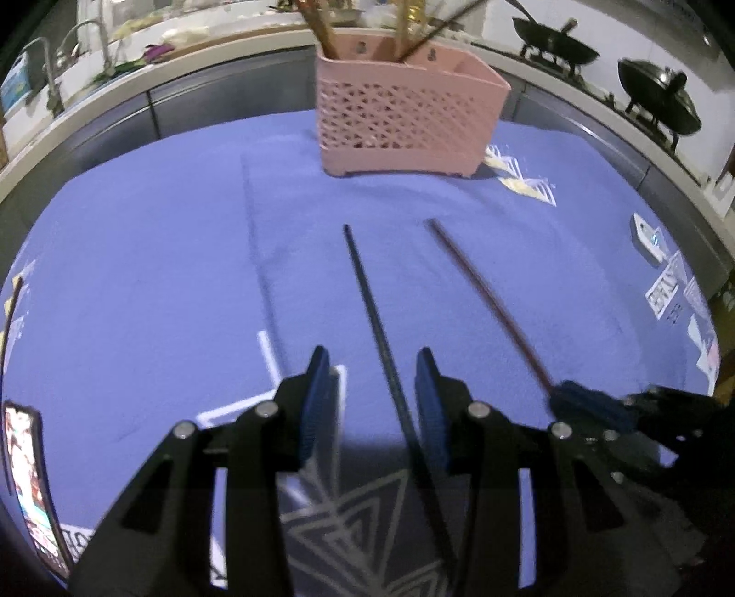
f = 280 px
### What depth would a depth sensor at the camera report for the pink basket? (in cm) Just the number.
20.2

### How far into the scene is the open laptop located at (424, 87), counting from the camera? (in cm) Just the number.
no open laptop in this image

